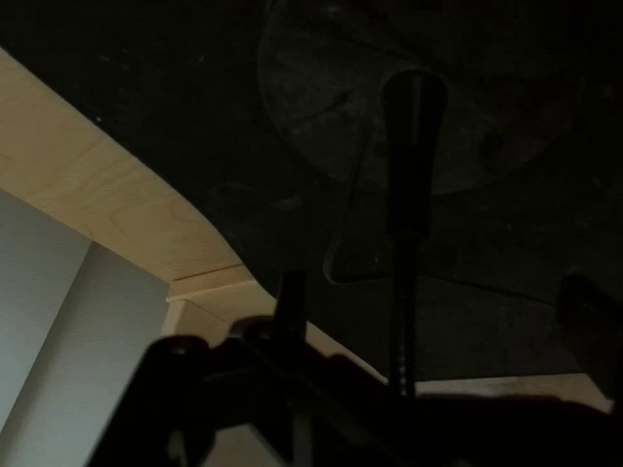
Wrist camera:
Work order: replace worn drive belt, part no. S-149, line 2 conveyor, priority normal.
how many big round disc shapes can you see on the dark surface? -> just one
Estimate how far pixel (500, 170) lies from the spot seen at (410, 201) in the physical scene. (Unit: inches) Tell me briefly. -> Best guess: 3.0in.
What's the distance to the spot seen at (410, 201) from the camera position? (Unit: inches) Tell me briefly. -> Its depth is about 6.1in.
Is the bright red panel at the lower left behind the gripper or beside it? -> The panel at the lower left is grey, not bright red.
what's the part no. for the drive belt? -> S-149
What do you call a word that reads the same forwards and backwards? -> It's called a palindrome, like "level".
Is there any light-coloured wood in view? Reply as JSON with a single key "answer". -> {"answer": "yes"}
